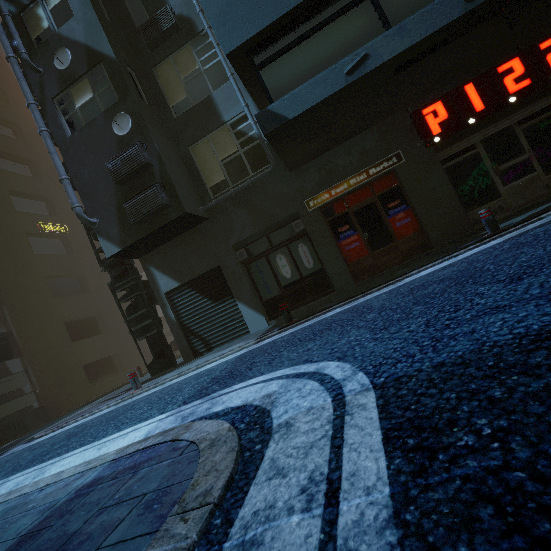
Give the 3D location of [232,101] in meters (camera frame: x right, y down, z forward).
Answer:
(-1.37, -5.51, 10.18)

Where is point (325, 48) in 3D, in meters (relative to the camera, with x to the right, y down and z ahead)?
(1.07, -4.86, 6.90)

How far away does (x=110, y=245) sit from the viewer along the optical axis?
31.9 ft

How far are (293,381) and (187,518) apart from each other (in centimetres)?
162

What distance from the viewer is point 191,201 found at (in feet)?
32.1

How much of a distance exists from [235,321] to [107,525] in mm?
8757

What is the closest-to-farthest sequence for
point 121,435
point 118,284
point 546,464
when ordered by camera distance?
1. point 546,464
2. point 121,435
3. point 118,284

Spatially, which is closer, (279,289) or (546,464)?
(546,464)

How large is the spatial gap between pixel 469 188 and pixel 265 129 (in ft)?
20.1

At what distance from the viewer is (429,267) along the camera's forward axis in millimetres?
6755

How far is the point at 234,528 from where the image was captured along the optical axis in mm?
1345

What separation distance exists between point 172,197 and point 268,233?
122 inches

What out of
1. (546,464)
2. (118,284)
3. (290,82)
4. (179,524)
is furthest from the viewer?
(118,284)

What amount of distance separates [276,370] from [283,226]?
277 inches

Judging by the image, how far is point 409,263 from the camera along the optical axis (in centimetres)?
916

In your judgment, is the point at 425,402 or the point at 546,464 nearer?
the point at 546,464

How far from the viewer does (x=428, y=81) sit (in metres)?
8.06

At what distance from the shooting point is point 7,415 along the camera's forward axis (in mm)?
14803

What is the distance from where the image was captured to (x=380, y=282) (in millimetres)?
7672

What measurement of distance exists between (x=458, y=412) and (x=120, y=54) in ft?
41.0

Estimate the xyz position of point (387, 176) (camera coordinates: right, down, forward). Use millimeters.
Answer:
(3259, -2888, 9367)

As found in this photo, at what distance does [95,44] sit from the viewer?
376 inches

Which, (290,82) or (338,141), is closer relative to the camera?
(290,82)
